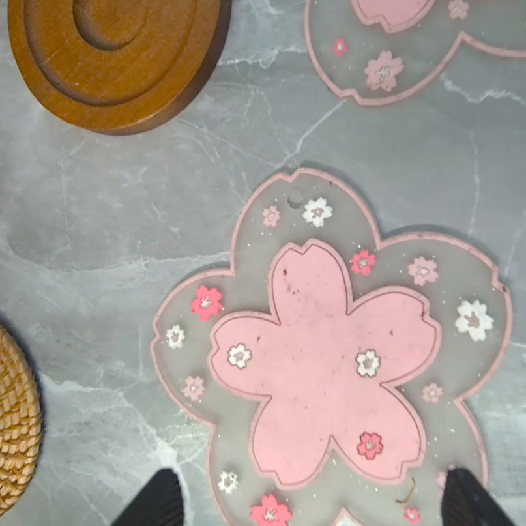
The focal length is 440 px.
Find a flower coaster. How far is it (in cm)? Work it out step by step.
Pixel: (328, 349)
Endpoints: (168, 297), (484, 455)
Span in the image = √((484 − 168)² + (455 − 297)²) = 353 px
Actual span ≈ 15.1 cm
Depth = focal length × actual span ÷ span in the image = 440 × 15.1 ÷ 353 = 18.8 cm
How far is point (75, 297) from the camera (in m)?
0.217
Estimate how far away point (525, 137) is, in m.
0.171
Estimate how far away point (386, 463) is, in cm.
18.5
